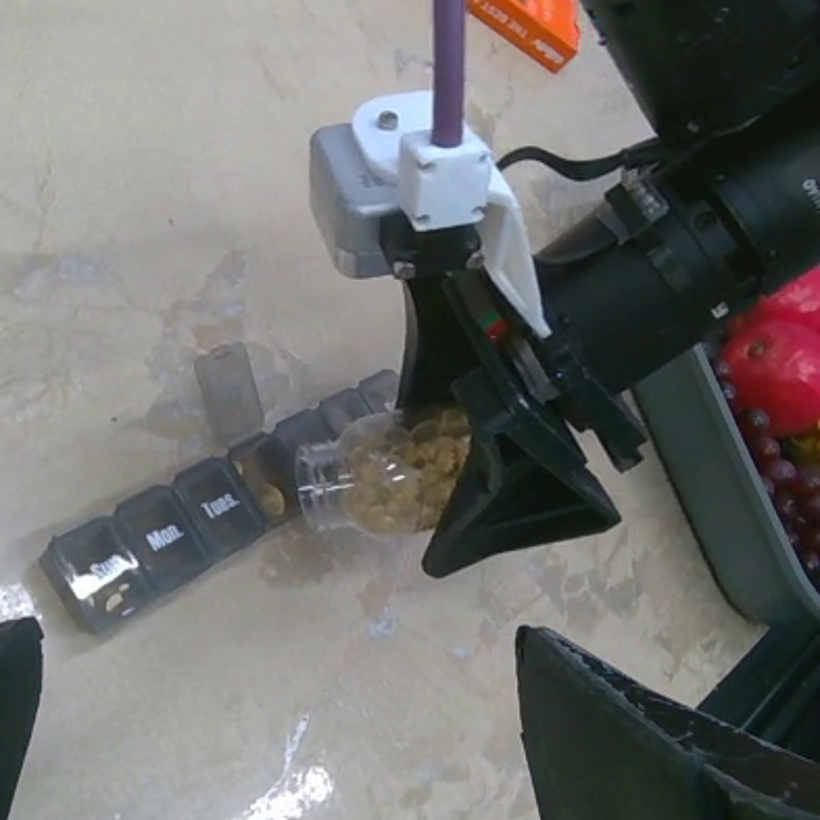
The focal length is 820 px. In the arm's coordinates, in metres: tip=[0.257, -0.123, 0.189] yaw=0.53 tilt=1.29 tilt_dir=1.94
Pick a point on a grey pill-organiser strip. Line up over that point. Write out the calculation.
Grey pill-organiser strip: pixel (128, 558)
Spot straight below the gripper: (57, 748)
Error right in the image ≈ 0.013 m
Error up in the image ≈ 0.068 m
Image right, in the arm's axes = (cos(yaw), sin(yaw)) = (cos(0.53), sin(0.53)) = (0.863, 0.506)
Image up, in the arm's axes = (-sin(yaw), cos(yaw)) = (-0.506, 0.863)
Move = error right × image right + error up × image up = 0.013 × (0.863, 0.506) + 0.068 × (-0.506, 0.863) = (-0.023, 0.065) m
Goal = tip + move = (0.257, -0.123) + (-0.023, 0.065) = (0.234, -0.058) m
Distance to move = √((-0.023)² + 0.065²) = 0.069 m
Lined up already (within 0.02 m)? 0.069 ≥ 0.02, so no
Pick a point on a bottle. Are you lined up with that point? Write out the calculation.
Bottle: pixel (382, 480)
Spot straight below the gripper: (57, 748)
Error right in the image ≈ 0.093 m
Error up in the image ≈ 0.096 m
Image right, in the arm's axes = (cos(yaw), sin(yaw)) = (cos(0.53), sin(0.53)) = (0.863, 0.506)
Image up, in the arm's axes = (-sin(yaw), cos(yaw)) = (-0.506, 0.863)
Move = error right × image right + error up × image up = 0.093 × (0.863, 0.506) + 0.096 × (-0.506, 0.863) = (0.032, 0.130) m
Goal = tip + move = (0.257, -0.123) + (0.032, 0.130) = (0.289, 0.007) m
Distance to move = √(0.032² + 0.130²) = 0.134 m
Lined up (within 0.02 m)? 0.134 ≥ 0.02, so no
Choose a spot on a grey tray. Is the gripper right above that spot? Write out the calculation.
Grey tray: pixel (693, 428)
Spot straight below the gripper: (57, 748)
Error right in the image ≈ 0.358 m
Error up in the image ≈ 0.209 m
Image right, in the arm's axes = (cos(yaw), sin(yaw)) = (cos(0.53), sin(0.53)) = (0.863, 0.506)
Image up, in the arm's axes = (-sin(yaw), cos(yaw)) = (-0.506, 0.863)
Move = error right × image right + error up × image up = 0.358 × (0.863, 0.506) + 0.209 × (-0.506, 0.863) = (0.203, 0.362) m
Goal = tip + move = (0.257, -0.123) + (0.203, 0.362) = (0.460, 0.239) m
Distance to move = √(0.203² + 0.362²) = 0.415 m
Lined up (within 0.02 m)? 0.415 ≥ 0.02, so no
